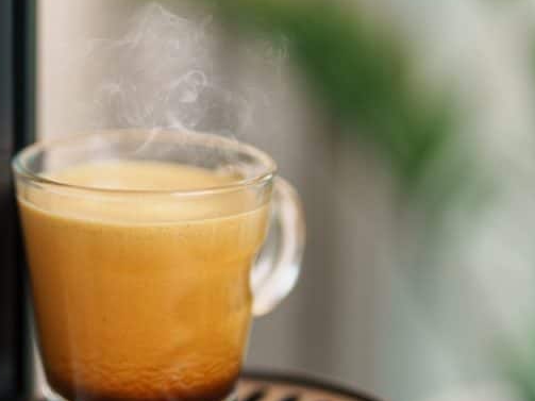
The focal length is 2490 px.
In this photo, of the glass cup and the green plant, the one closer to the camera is the glass cup.
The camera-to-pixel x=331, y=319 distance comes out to 169cm.
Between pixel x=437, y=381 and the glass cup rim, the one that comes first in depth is the glass cup rim.
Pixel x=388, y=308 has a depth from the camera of 168cm.
